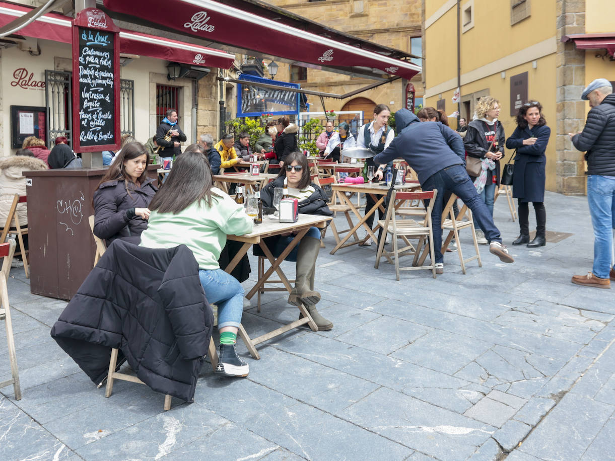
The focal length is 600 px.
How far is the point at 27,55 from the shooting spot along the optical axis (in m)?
10.2

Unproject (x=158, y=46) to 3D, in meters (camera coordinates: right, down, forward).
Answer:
(-2.53, -3.14, 10.17)

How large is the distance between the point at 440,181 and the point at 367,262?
4.14 feet

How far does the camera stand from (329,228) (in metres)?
9.05

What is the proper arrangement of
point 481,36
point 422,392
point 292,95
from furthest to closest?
point 481,36, point 292,95, point 422,392

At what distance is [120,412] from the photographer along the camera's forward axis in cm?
300

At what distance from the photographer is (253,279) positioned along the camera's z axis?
5729mm

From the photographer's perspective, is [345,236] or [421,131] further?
[345,236]

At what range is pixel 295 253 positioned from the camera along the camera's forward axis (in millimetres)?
4524

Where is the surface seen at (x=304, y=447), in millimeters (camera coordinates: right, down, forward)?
(-13, 959, 2637)

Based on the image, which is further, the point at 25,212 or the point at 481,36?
the point at 481,36

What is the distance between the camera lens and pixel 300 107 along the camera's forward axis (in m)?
15.3

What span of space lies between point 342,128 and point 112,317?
1300cm

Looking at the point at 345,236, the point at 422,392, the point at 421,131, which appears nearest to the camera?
the point at 422,392

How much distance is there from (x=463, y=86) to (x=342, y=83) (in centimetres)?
1110

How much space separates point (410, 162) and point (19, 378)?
157 inches

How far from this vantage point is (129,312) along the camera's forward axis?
3.04 meters

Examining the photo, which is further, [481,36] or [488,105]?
[481,36]

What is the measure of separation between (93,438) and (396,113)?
14.5 feet

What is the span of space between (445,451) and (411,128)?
3822 mm

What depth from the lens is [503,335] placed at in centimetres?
417

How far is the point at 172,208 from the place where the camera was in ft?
10.7

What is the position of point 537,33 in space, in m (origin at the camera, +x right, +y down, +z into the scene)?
(5.56, -4.77, 14.44)
